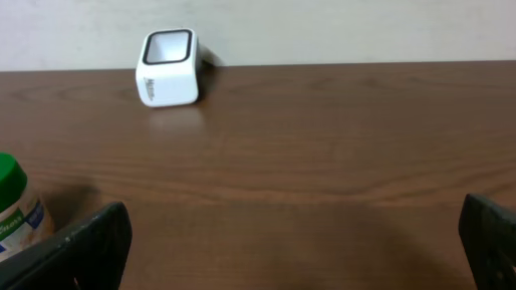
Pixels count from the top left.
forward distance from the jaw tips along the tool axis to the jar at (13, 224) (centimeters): 12.5
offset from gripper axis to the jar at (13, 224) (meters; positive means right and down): (-0.225, 0.122)
